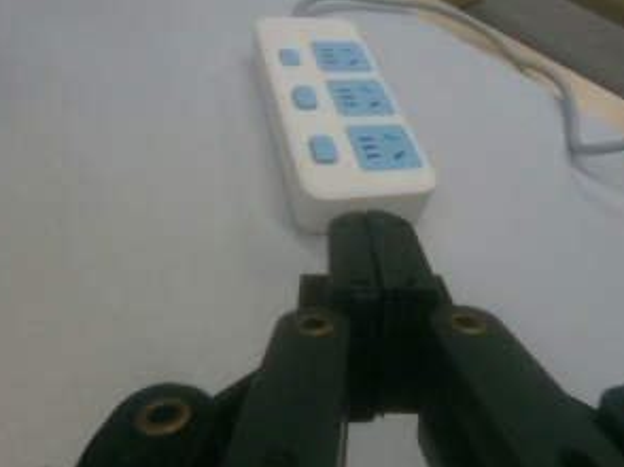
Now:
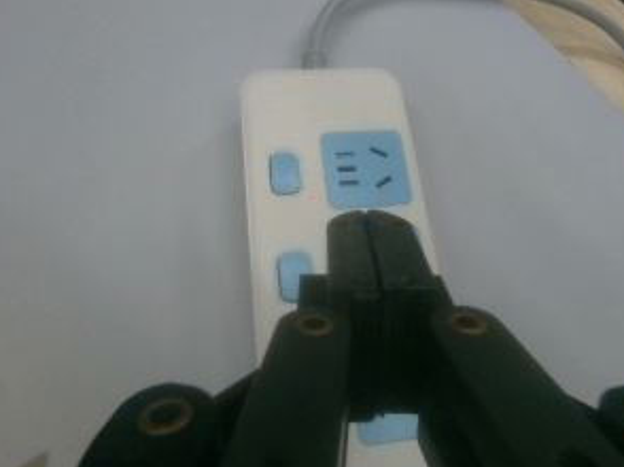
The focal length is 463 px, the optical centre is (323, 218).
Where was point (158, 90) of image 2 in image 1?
[192, 42]
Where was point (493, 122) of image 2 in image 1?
[419, 64]
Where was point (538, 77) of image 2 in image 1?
[443, 46]
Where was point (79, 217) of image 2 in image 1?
[145, 99]
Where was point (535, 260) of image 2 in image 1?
[462, 127]
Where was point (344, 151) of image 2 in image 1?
[327, 48]
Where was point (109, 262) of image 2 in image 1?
[169, 120]
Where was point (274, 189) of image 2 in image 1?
[285, 61]
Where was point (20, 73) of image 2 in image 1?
[96, 31]
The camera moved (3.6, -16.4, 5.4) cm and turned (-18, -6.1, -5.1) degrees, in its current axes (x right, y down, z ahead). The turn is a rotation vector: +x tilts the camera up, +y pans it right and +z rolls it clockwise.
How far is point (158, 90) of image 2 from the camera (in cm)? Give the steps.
Match in image 1: (192, 42)
Lens distortion: small
With the camera's turn undone = (192, 42) rotated by (18, 6.1, 5.1) degrees = (250, -158)
Disparity in y = -158 - 90 = -248 px
Pixels from centre = -158 - 218 = -376 px
Depth = (focal length * move down - pixels from centre * move ahead) / disparity = (463 * (-16.4) - (-376) * 5.4) / (-248) = (-7593.2 - (-2030.4)) / (-248) = -5562.8 / (-248) = 22.4 cm
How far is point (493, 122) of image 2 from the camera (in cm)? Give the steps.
Match in image 1: (419, 64)
Lens distortion: small
With the camera's turn undone = (419, 64) rotated by (18, 6.1, 5.1) degrees = (518, -118)
Disparity in y = -118 - 122 = -240 px
Pixels from centre = -118 - 218 = -336 px
Depth = (focal length * move down - pixels from centre * move ahead) / disparity = (463 * (-16.4) - (-336) * 5.4) / (-240) = (-7593.2 - (-1814.4)) / (-240) = -5778.8 / (-240) = 24.1 cm
